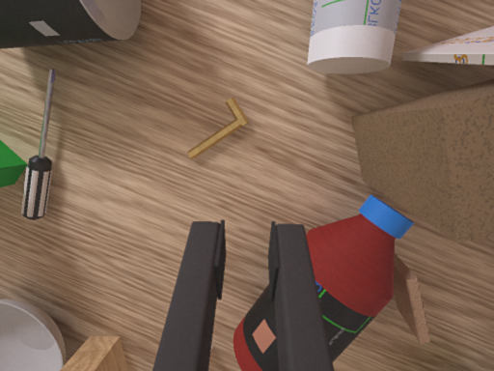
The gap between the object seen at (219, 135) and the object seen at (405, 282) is 6 inches.
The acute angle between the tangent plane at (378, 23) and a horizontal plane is 20°.
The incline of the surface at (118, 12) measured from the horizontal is 90°.
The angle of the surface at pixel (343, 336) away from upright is 69°.
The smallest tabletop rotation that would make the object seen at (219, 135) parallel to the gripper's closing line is 34°.
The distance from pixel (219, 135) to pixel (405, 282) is 7 inches.
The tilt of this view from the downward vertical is 15°.
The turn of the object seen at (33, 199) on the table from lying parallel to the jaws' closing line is 72°.
